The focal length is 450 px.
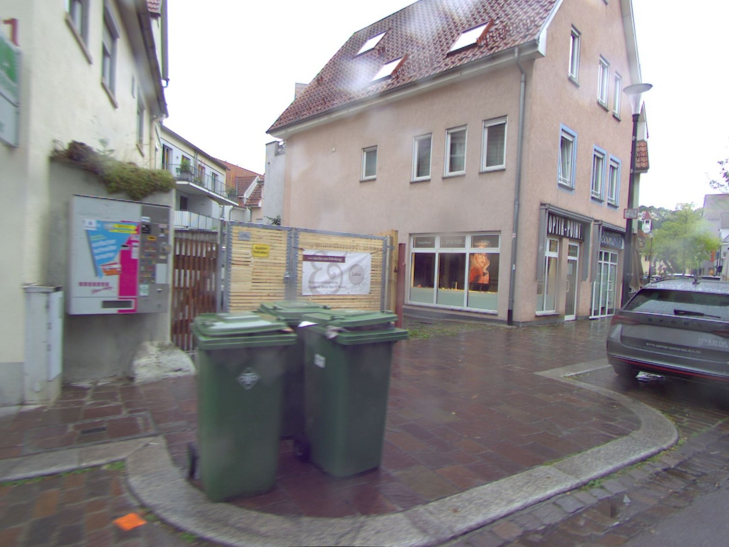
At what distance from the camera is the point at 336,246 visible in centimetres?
803

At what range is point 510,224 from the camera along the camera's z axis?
439 inches

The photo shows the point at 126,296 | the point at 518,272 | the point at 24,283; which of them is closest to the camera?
the point at 24,283

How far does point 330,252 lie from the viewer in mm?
7917

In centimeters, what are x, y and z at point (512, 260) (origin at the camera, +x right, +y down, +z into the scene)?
(360, -30, 1117)

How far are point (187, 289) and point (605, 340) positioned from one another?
581 cm

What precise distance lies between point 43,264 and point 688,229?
35.1m

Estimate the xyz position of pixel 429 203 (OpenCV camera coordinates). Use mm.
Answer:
(1839, -1908, 12958)

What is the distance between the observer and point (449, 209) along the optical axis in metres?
12.5

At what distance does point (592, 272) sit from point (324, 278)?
10105 millimetres

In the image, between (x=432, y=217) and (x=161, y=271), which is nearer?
(x=161, y=271)

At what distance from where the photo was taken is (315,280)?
775cm

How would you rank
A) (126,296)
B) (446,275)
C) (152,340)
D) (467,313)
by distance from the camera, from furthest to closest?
1. (446,275)
2. (467,313)
3. (152,340)
4. (126,296)

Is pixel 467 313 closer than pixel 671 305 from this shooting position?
No

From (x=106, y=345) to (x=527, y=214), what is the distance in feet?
31.3

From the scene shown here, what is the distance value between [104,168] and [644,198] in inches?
378

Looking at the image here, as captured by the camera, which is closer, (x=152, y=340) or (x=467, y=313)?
(x=152, y=340)

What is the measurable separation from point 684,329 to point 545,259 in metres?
6.92

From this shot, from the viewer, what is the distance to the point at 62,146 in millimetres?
4561

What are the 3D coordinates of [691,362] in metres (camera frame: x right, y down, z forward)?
(3.85, 1.00, 5.49)

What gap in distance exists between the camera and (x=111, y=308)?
4.79 m

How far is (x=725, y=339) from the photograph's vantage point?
5353 millimetres

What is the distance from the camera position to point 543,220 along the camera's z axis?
11530 mm
